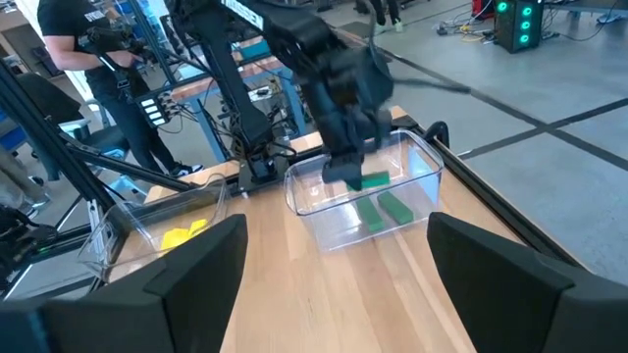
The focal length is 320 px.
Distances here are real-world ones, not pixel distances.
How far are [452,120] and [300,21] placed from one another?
2.052 meters

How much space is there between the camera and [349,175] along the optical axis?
45.7 centimetres

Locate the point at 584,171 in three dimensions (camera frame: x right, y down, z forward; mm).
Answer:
(1327, -8, 1511)

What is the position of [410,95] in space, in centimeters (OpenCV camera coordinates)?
(85.6, -66.7, 271.2)

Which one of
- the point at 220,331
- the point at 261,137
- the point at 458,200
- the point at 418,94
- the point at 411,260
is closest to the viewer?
the point at 220,331

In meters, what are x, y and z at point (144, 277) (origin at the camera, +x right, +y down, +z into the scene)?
(-0.034, 0.022, 0.064)

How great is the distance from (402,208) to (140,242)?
0.550 meters

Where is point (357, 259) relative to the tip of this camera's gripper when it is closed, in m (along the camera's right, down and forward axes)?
(0.062, 0.117, 0.384)

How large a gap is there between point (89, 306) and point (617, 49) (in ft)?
11.708

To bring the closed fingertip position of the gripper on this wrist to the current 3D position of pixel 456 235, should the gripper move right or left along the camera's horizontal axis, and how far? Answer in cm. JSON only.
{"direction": "right", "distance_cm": 3.2}

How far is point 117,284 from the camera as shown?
0.061 m

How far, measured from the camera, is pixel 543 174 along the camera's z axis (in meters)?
1.563

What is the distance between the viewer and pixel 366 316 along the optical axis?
0.414 meters

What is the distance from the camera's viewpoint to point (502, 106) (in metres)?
2.184

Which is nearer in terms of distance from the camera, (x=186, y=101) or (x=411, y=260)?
(x=411, y=260)

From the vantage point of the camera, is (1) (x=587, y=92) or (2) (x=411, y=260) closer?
(2) (x=411, y=260)

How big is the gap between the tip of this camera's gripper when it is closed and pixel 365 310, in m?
0.358

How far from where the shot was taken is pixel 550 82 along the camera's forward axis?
7.515 ft

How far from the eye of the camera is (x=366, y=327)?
40.0 centimetres

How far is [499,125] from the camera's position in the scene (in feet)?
6.614

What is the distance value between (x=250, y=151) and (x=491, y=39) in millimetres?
3611

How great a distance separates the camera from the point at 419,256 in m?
0.468

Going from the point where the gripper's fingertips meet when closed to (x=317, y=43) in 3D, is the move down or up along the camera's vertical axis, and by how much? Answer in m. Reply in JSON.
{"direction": "up", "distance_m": 0.193}

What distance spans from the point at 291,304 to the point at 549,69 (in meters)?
2.958

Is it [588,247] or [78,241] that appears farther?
[588,247]

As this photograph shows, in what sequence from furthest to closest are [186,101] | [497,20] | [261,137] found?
[497,20], [186,101], [261,137]

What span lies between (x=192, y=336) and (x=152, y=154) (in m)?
2.258
